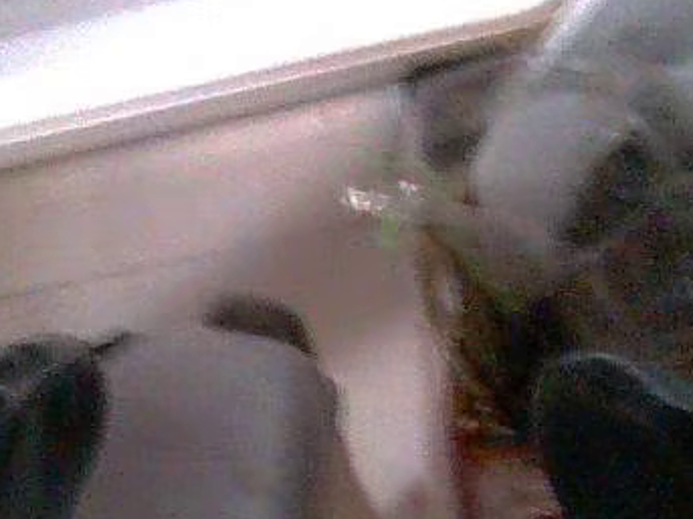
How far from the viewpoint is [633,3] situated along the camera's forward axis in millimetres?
331

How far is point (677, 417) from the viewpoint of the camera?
0.079 m

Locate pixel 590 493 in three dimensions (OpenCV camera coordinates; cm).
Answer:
(2.7, 2.6, 9.2)

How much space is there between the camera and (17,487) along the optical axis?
0.071m

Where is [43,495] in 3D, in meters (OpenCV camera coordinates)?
(-0.031, 0.024, 0.080)

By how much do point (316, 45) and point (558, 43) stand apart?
169 millimetres

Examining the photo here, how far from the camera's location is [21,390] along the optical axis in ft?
0.246

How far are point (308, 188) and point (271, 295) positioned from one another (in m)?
0.081

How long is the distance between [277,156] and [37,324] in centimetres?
21.5

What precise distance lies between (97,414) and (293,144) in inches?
19.81

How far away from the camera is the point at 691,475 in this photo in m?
0.074

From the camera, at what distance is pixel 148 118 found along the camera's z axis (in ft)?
1.671

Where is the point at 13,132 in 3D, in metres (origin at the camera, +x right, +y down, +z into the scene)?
(-0.201, -0.077, 0.483)

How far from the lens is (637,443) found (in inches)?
3.24

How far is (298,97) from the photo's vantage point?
0.573m

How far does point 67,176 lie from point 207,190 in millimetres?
105

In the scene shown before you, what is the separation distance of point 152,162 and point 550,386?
52.7cm

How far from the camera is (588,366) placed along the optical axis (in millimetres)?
97
